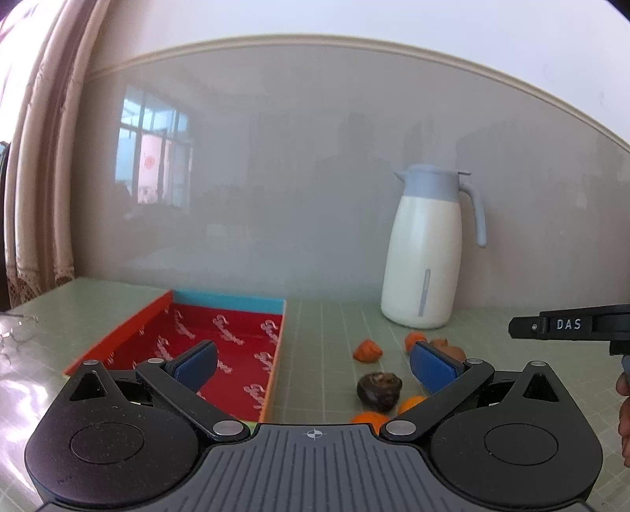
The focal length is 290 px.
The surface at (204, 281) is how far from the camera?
57.4 cm.
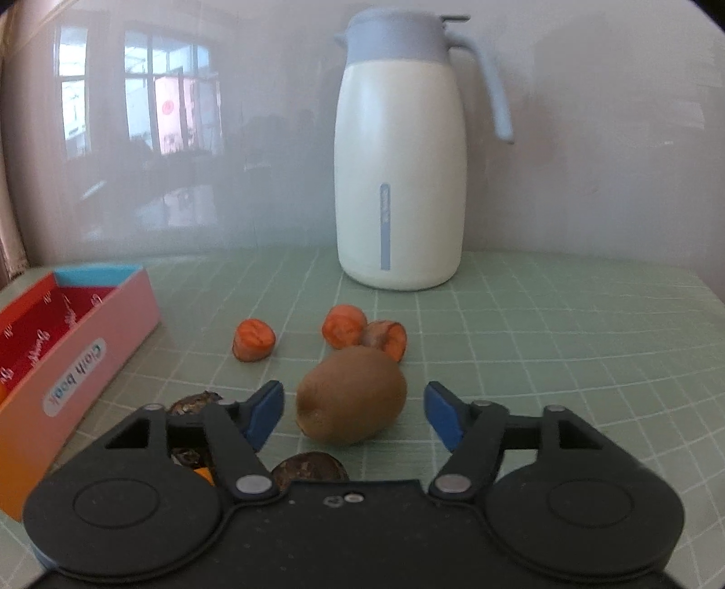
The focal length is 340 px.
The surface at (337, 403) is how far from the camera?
15.7 cm.
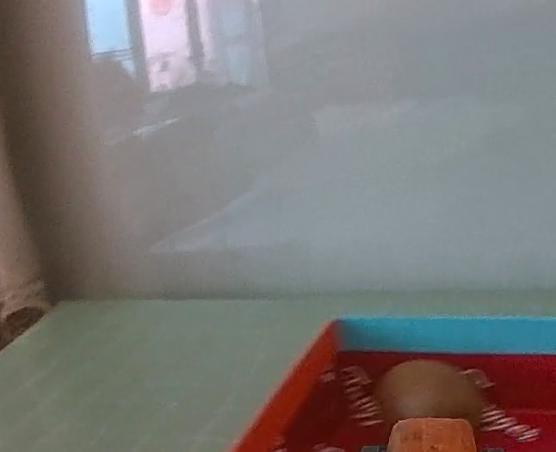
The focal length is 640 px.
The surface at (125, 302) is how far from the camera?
60.1 cm.
